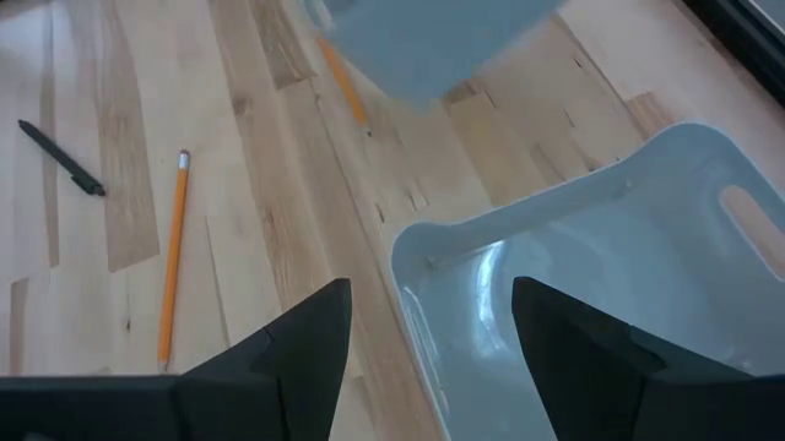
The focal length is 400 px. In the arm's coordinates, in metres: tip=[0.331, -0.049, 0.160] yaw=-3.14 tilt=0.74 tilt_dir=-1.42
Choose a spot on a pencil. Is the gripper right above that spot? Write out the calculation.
Pencil: at (176, 237)
Where the gripper would land: (443, 344)
Offset right in the image ≈ -0.215 m
Offset up in the image ≈ 0.085 m
Image right, in the arm's axes = (cos(yaw), sin(yaw)) = (cos(-3.14), sin(-3.14)) = (-1.000, -0.002)
Image up, in the arm's axes = (-sin(yaw), cos(yaw)) = (0.002, -1.000)
Move = offset right × image right + offset up × image up = -0.215 × (-1.000, -0.002) + 0.085 × (0.002, -1.000) = (0.215, -0.085) m
New position = tip + move = (0.331, -0.049) + (0.215, -0.085) = (0.546, -0.134) m
Length of the move = √(0.215² + (-0.085)²) = 0.231 m
Lined up (within 0.02 m)? 0.231 ≥ 0.02, so no
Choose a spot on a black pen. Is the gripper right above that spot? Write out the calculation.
Black pen: at (86, 181)
Where the gripper would land: (443, 344)
Offset right in the image ≈ -0.312 m
Offset up in the image ≈ 0.139 m
Image right, in the arm's axes = (cos(yaw), sin(yaw)) = (cos(-3.14), sin(-3.14)) = (-1.000, -0.002)
Image up, in the arm's axes = (-sin(yaw), cos(yaw)) = (0.002, -1.000)
Move = offset right × image right + offset up × image up = -0.312 × (-1.000, -0.002) + 0.139 × (0.002, -1.000) = (0.312, -0.138) m
New position = tip + move = (0.331, -0.049) + (0.312, -0.138) = (0.643, -0.187) m
Length of the move = √(0.312² + (-0.138)²) = 0.341 m
Lined up (within 0.02 m)? 0.341 ≥ 0.02, so no
